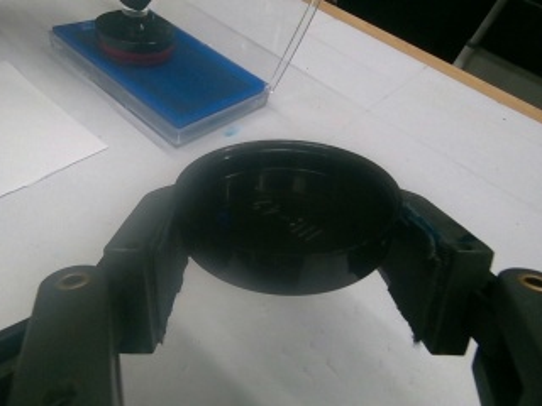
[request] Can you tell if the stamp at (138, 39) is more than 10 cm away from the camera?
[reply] yep
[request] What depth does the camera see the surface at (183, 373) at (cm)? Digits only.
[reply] 13.5
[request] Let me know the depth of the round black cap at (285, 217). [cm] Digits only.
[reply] 9.0
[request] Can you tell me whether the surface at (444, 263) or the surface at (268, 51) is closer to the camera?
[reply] surface at (444, 263)
